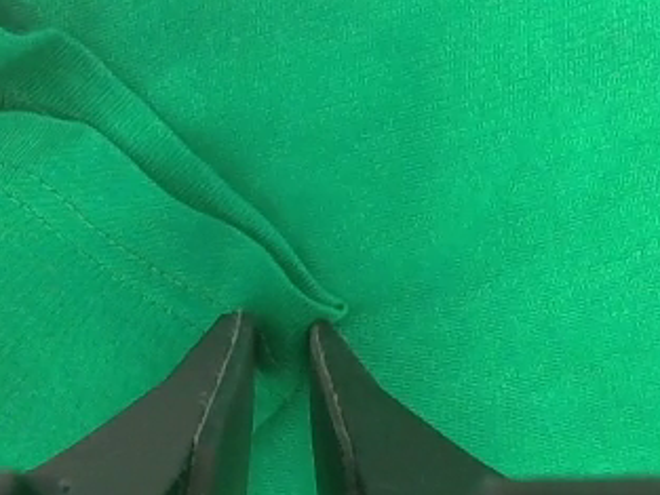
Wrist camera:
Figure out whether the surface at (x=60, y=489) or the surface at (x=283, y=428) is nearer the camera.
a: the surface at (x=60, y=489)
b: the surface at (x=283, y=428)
a

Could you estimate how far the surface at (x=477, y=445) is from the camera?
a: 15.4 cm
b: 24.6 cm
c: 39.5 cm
a

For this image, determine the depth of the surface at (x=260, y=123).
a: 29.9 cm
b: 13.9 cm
b

